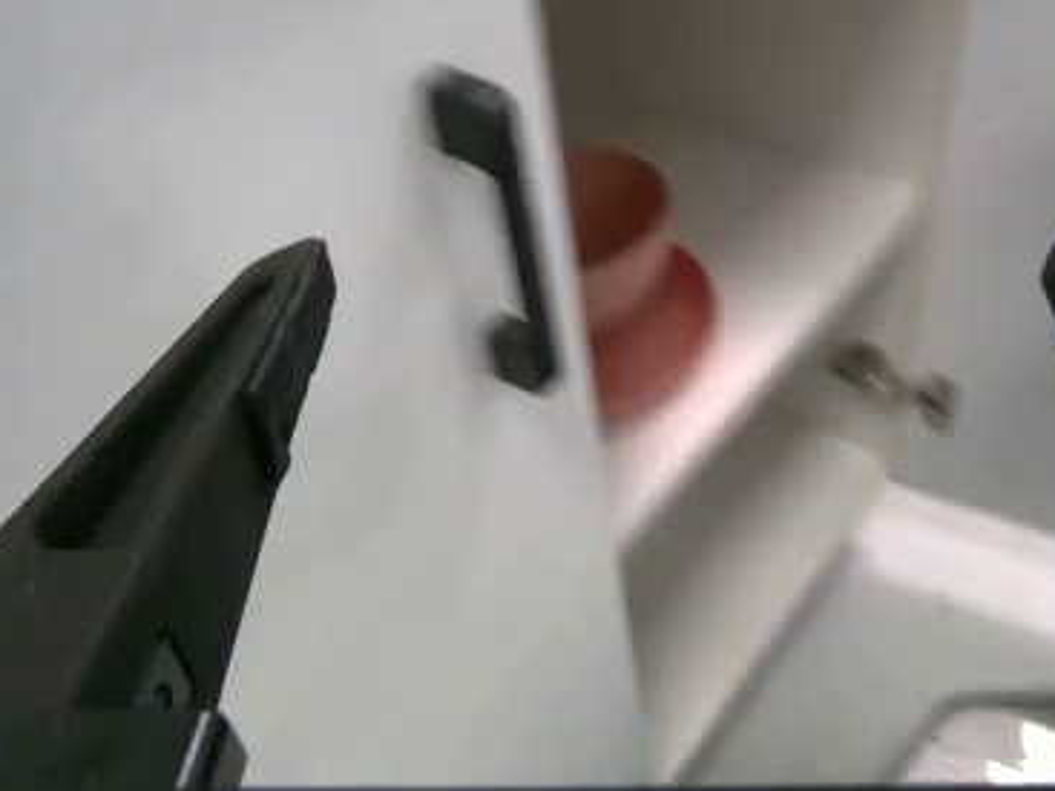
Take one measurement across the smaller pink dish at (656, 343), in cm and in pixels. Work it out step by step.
Actual size ≈ 4.6 cm
Edge pixels: (630, 319), (689, 374)
Size in pixels = sqrt((689 - 630)^2 + (374 - 319)^2) = 81 px
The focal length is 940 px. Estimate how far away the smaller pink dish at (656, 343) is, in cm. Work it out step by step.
Distance = focal length * actual size / size in pixels = 940 * 4.6 / 81 = 53.4 cm
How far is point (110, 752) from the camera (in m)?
0.062
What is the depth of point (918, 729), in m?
0.760
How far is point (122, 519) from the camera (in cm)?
8.2
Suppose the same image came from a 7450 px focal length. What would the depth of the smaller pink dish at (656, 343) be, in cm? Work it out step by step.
Distance = focal length * actual size / size in pixels = 7450 * 4.6 / 81 = 423.1 cm
